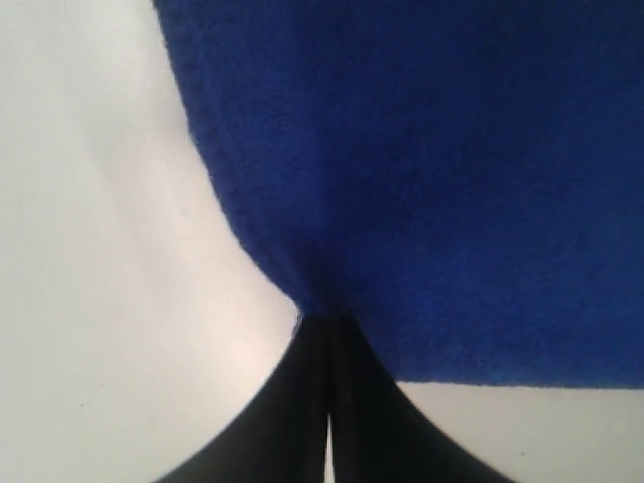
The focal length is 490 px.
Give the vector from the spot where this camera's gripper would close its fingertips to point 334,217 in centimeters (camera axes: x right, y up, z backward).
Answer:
(0.2, 3.2, -0.1)

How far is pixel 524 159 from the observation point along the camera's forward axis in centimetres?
11.5

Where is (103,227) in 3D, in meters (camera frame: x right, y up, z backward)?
(-0.056, -0.002, -0.128)

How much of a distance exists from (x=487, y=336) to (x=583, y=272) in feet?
0.099

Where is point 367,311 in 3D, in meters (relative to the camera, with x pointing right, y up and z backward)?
(0.013, -0.025, -0.134)

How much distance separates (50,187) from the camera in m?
0.122

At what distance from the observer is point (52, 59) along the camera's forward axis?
0.355 feet

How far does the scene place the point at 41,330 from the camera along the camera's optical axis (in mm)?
143

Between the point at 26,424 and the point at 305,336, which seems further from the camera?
the point at 26,424

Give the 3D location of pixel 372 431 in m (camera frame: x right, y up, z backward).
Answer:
(0.007, -0.030, -0.071)

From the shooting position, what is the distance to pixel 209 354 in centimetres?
14.8

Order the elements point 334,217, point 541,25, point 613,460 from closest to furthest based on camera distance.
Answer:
point 541,25, point 334,217, point 613,460

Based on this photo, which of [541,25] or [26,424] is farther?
[26,424]

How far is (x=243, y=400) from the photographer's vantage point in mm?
157

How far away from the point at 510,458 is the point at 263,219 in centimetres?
12.4

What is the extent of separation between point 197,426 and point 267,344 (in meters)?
0.041

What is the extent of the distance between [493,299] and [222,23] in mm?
96

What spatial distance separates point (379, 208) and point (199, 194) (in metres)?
0.045

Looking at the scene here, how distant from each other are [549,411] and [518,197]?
0.273ft

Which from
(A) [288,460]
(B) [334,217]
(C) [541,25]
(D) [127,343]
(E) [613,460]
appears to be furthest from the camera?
(E) [613,460]

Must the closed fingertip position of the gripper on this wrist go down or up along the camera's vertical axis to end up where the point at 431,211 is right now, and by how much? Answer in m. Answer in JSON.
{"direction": "up", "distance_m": 0.034}

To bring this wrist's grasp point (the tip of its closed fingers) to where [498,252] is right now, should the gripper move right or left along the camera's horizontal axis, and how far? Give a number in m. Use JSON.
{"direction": "right", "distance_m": 0.044}

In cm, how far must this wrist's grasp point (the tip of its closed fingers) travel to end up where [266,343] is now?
3.2

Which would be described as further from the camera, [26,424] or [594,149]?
[26,424]

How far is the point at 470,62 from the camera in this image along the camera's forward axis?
10.4cm

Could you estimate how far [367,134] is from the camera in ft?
0.366

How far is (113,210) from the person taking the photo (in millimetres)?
125
